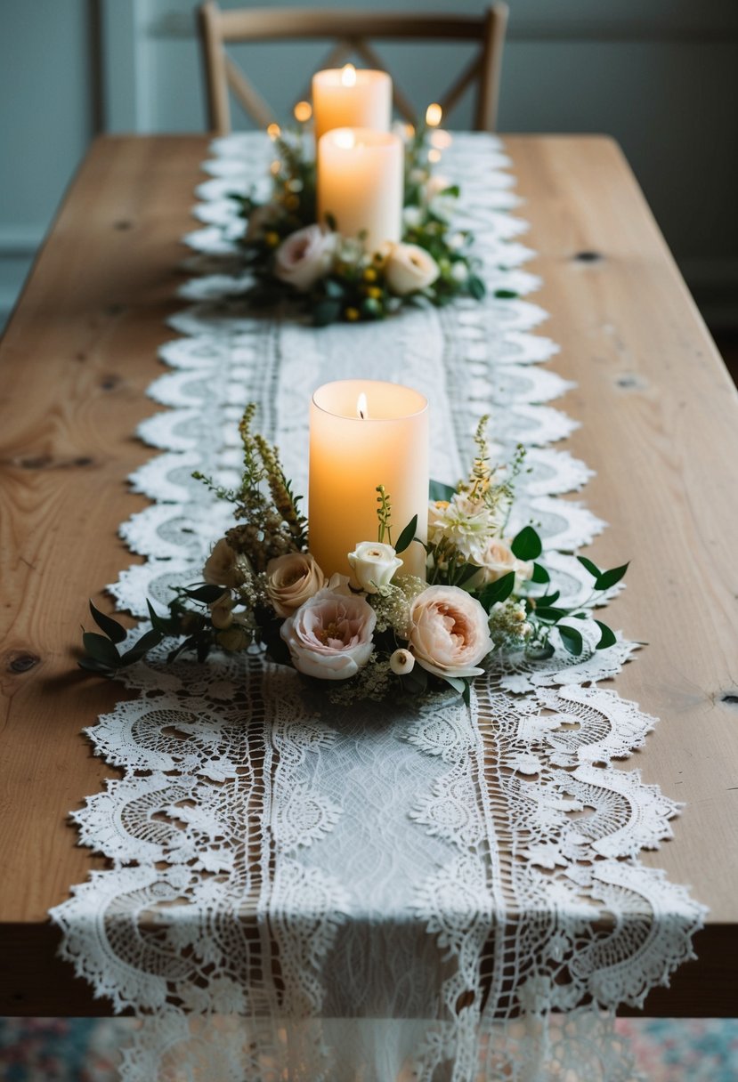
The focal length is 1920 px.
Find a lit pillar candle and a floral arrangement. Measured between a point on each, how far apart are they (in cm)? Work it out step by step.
Lit pillar candle: at (361, 464), depth ≈ 121.1 cm
Floral arrangement: at (375, 595), depth ≈ 121.1 cm
Difference in the image plane ≈ 8.3 cm
Depth difference = 121.1 - 121.1 = 0.0 cm
Total distance = sqrt(difference in the image plane^2 + depth difference^2) = sqrt(8.3^2 + 0.0^2) = 8.3 cm
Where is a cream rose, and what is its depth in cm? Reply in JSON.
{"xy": [330, 635], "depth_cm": 121.5}
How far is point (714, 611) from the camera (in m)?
1.350
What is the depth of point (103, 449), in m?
1.597
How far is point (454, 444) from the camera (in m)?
1.605
